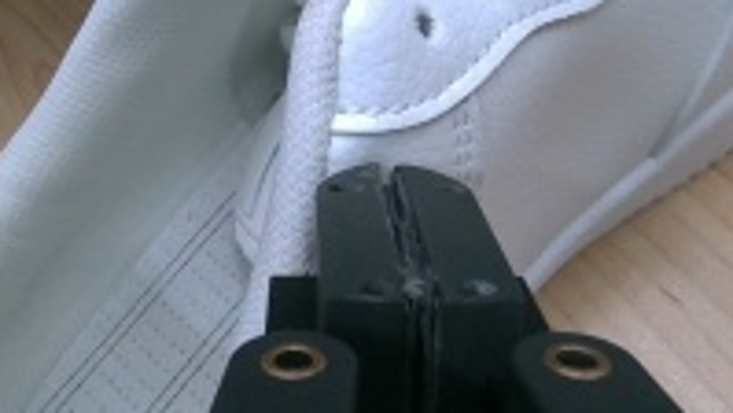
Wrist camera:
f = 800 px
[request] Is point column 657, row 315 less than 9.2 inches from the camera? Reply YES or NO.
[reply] YES
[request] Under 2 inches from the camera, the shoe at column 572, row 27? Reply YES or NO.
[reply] NO
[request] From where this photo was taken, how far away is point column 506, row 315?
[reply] about 3.0 inches
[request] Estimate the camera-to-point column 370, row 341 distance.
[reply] about 3.1 inches
